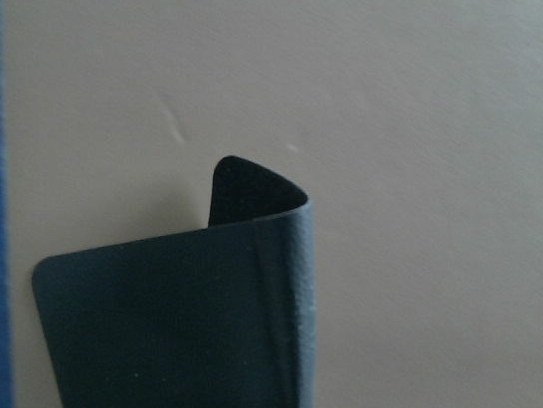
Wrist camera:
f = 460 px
Can you tell how far pixel column 442, row 210 is from the camera?
[a] 4 inches
[b] 7 inches
-> b
4.6 inches — is pixel column 461, row 257 closer than that to the camera?
[a] No
[b] Yes
-> a
Work out how far pixel column 298, row 85 is from the camera's viewpoint.
[a] 7 inches
[b] 11 inches
-> a
Camera distance of pixel column 282, row 320?
[a] 2 inches
[b] 1 inch
[c] 4 inches
[d] 6 inches
-> d
What is the distance between the camera and pixel column 183, row 109?
[a] 43 inches
[b] 23 inches
[c] 13 inches
[d] 7 inches
-> d
depth of pixel column 338, row 285
[a] 4 inches
[b] 7 inches
[c] 3 inches
[d] 2 inches
-> b
What distance is pixel column 391, row 242 from the camera at?
[a] 7 inches
[b] 14 inches
[c] 4 inches
-> a
